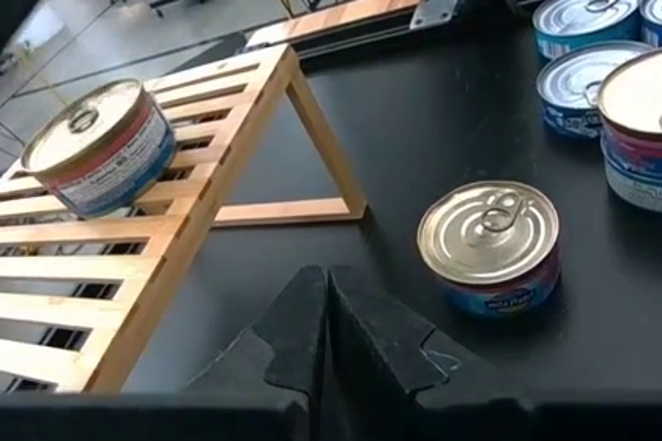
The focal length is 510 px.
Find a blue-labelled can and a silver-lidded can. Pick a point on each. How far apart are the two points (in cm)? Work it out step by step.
Blue-labelled can: at (587, 16), depth ~ 45.2 cm
Silver-lidded can: at (489, 226), depth ~ 33.0 cm
Offset across the image ~ 22.8 cm
Depth offset = 45.2 - 33.0 = 12.2 cm
Straight-line distance = sqrt(offset across the image**2 + depth offset**2) = sqrt(22.8**2 + 12.2**2) = 25.9 cm
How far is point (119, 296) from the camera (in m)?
0.24
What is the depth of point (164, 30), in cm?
406.8
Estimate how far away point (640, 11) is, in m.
0.43
